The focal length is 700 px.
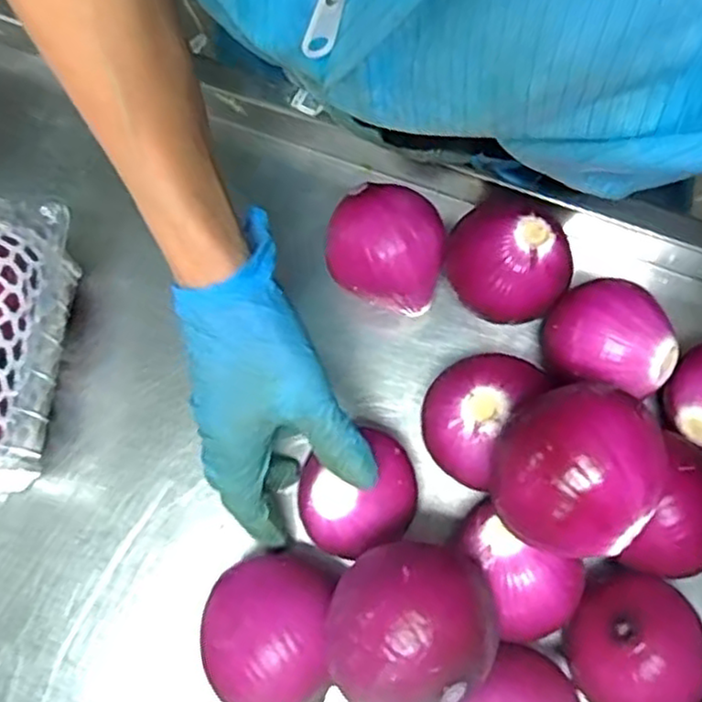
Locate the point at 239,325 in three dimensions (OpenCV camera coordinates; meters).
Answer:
(-0.050, -0.013, 0.325)

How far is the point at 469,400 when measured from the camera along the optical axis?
38.3 cm

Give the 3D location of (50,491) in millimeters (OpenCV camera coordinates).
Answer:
(-179, 83, 444)

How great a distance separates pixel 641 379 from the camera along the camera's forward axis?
377mm

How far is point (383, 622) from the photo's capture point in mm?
312

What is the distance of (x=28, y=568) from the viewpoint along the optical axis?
1.429ft

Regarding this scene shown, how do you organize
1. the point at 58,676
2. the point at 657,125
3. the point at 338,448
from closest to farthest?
the point at 657,125, the point at 338,448, the point at 58,676

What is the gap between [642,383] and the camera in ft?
1.24

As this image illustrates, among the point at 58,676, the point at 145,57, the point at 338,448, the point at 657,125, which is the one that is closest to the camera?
the point at 657,125

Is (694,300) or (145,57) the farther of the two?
(694,300)

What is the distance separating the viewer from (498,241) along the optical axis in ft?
1.31

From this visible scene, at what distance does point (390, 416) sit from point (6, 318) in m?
0.23

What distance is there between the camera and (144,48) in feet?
0.98

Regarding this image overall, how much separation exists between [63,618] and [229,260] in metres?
0.25

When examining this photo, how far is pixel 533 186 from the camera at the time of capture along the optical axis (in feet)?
1.43

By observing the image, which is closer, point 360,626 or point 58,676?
point 360,626

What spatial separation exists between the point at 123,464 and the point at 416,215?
23.5cm

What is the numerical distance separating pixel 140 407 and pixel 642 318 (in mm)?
307

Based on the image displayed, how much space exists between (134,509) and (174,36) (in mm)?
273

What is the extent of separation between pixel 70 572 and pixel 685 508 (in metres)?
0.35

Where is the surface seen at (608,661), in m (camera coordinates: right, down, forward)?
(0.129, 0.153, 0.351)

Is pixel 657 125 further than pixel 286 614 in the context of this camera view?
No

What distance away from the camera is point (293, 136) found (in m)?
0.48
